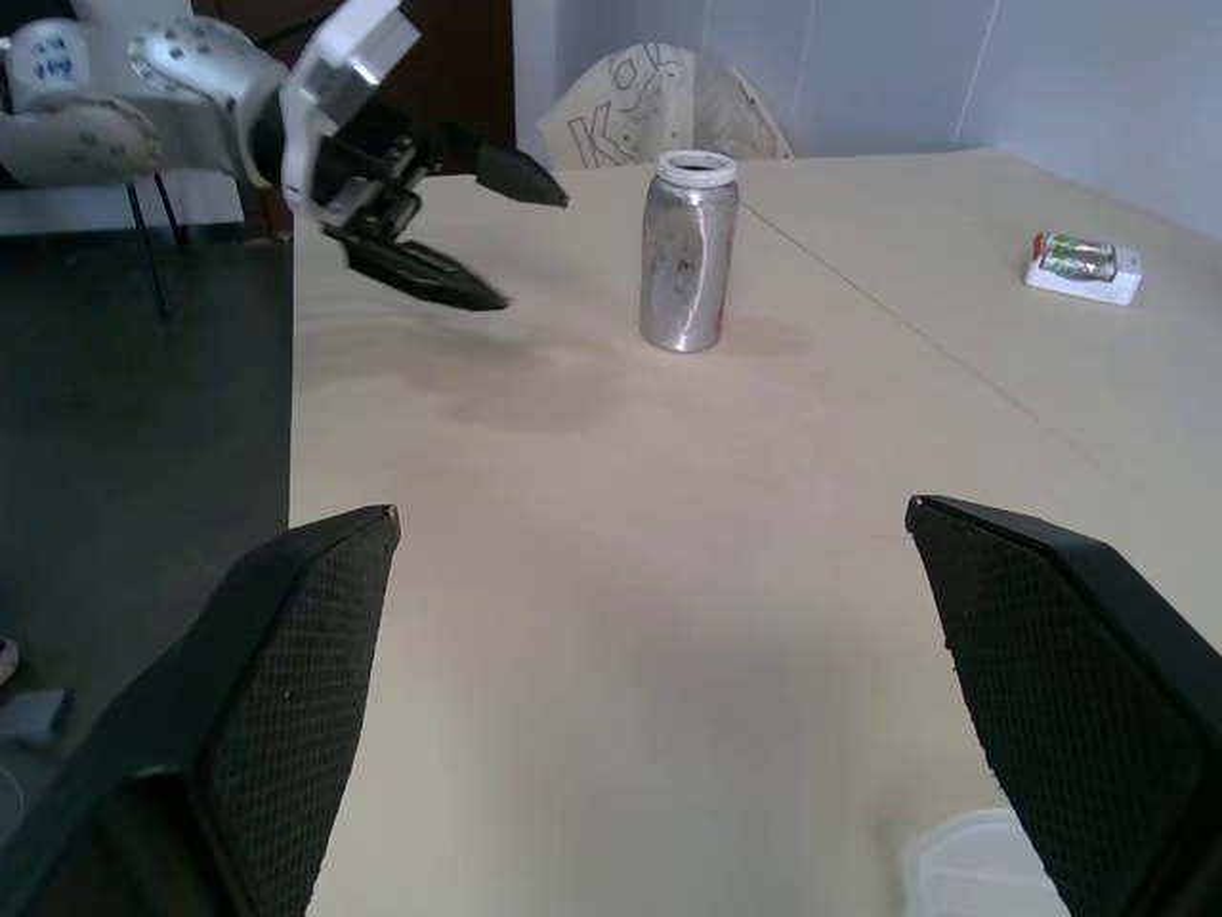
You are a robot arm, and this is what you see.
Q1. need width of the jar
Don't use digits.
A1. Fifty millimetres.

Q2. Let me know the length of the jar. Don't use digits.
A2. One hundred eleven millimetres.

Q3. depth from camera for the jar
Don't use digits.
A3. Four hundred eleven millimetres.

